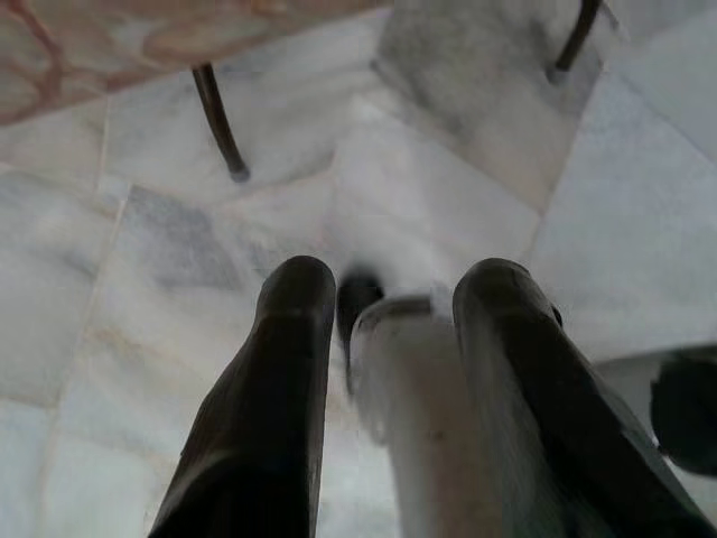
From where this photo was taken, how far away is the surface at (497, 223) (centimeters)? Around 66.9 cm.
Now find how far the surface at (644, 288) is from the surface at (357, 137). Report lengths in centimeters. Around 49.2 cm.
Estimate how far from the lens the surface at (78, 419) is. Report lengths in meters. Around 0.658 m.
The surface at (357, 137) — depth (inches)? Around 25.4 in.
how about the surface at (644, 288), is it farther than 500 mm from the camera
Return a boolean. True
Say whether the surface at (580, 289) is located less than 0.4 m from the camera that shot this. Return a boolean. False
